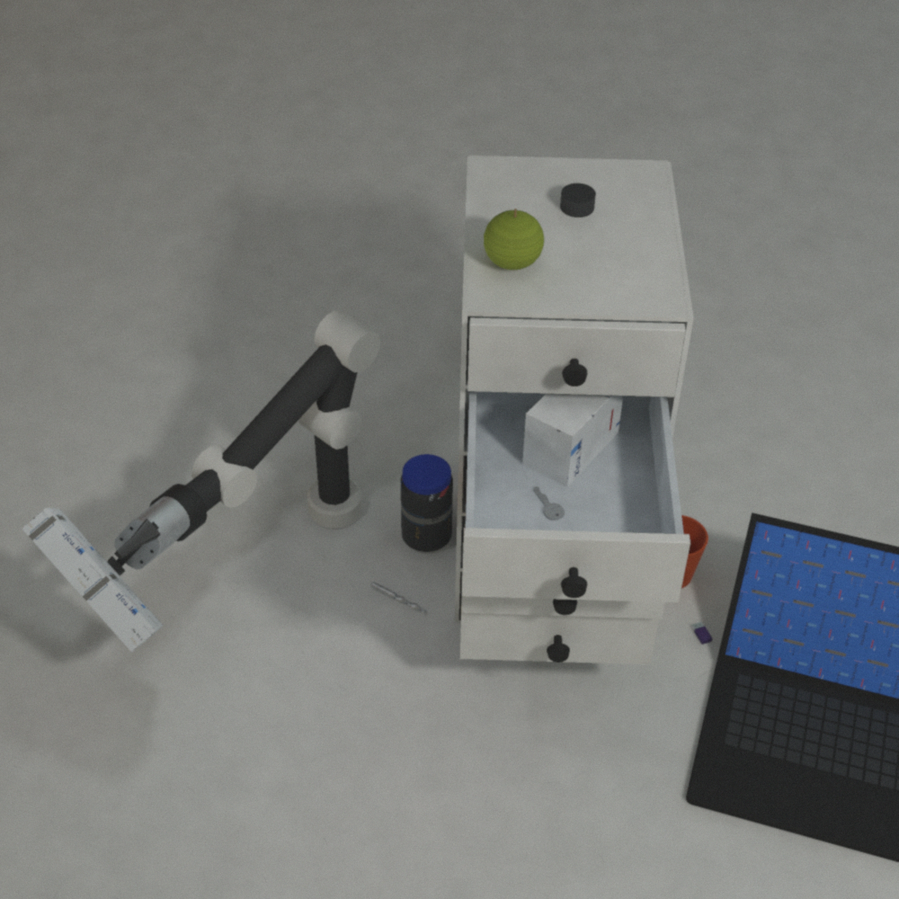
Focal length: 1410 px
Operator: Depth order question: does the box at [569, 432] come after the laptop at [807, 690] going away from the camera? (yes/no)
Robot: No.
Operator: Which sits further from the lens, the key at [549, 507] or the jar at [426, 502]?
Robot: The jar.
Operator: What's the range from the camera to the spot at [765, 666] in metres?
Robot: Close to 1.83 m.
